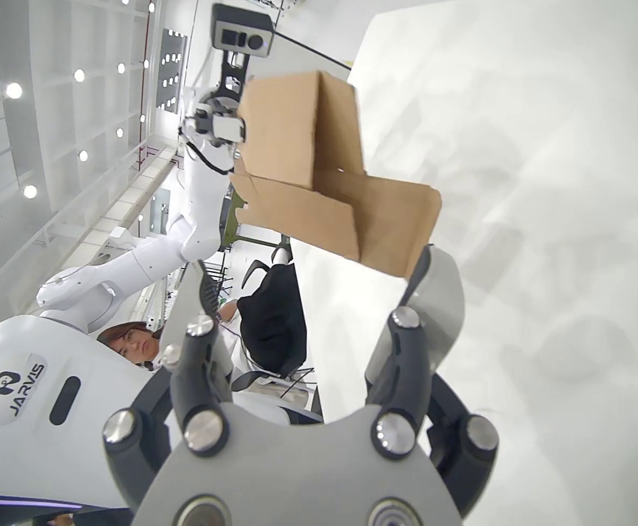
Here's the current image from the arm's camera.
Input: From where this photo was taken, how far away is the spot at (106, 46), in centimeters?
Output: 413.0cm.
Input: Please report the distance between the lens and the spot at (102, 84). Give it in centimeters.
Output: 438.1cm.
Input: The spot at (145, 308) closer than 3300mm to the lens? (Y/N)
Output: N.
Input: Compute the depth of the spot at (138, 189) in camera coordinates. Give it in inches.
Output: 226.8in.
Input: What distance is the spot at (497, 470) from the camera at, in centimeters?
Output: 18.1cm.
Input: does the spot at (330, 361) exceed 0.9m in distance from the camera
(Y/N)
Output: N.
